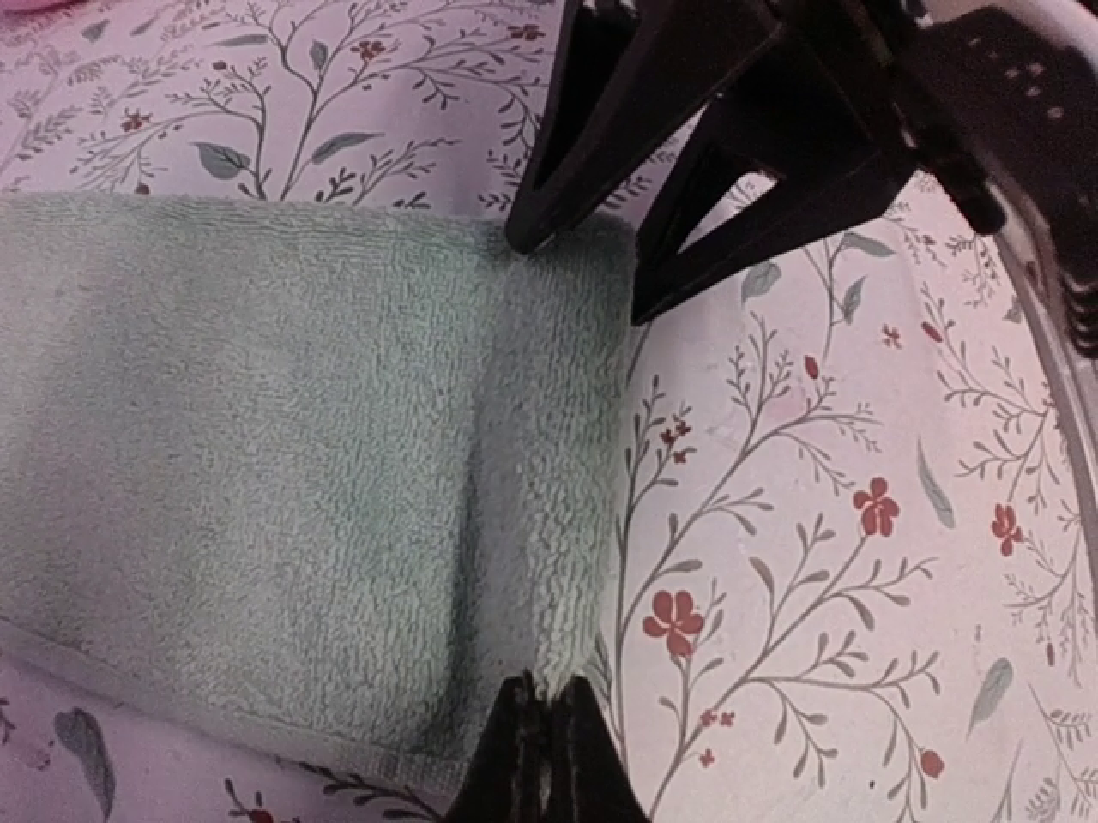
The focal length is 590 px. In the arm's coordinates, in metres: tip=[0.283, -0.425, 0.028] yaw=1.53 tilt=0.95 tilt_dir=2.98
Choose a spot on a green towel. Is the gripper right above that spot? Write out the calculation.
Green towel: pixel (306, 436)
Spot straight below the gripper: (527, 698)
Offset right in the picture ≈ -0.053 m
Offset up in the picture ≈ 0.055 m
Picture right, in the arm's axes = (cos(yaw), sin(yaw)) = (cos(1.53), sin(1.53)) = (0.041, 0.999)
Picture up, in the arm's axes = (-sin(yaw), cos(yaw)) = (-0.999, 0.041)
Move = offset right × picture right + offset up × picture up = -0.053 × (0.041, 0.999) + 0.055 × (-0.999, 0.041) = (-0.057, -0.051) m
Goal = tip + move = (0.283, -0.425) + (-0.057, -0.051) = (0.226, -0.476) m
Distance to move = √((-0.057)² + (-0.051)²) = 0.076 m
Lined up (within 0.02 m)? 0.076 ≥ 0.02, so no
